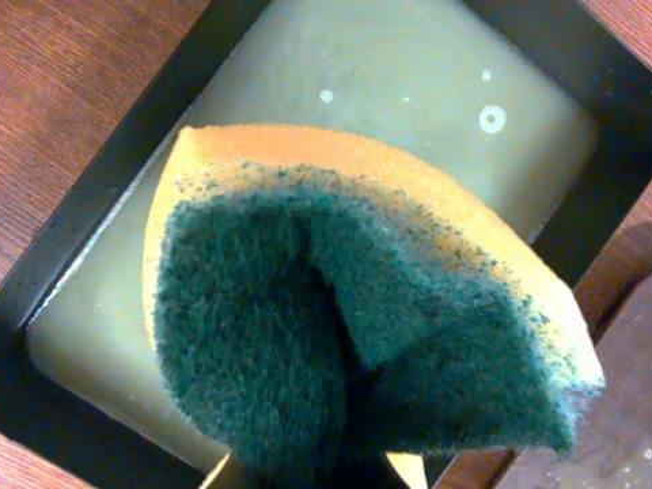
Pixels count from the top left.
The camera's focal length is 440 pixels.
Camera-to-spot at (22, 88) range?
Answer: 191 mm
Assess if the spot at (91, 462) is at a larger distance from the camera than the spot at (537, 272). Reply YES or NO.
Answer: YES
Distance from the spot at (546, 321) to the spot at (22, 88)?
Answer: 226 mm
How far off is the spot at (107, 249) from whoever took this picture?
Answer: 197 mm
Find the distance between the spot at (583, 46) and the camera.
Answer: 199 mm
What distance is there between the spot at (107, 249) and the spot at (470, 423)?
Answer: 179 mm
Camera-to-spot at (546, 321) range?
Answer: 62 mm
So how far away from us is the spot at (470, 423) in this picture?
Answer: 67 mm
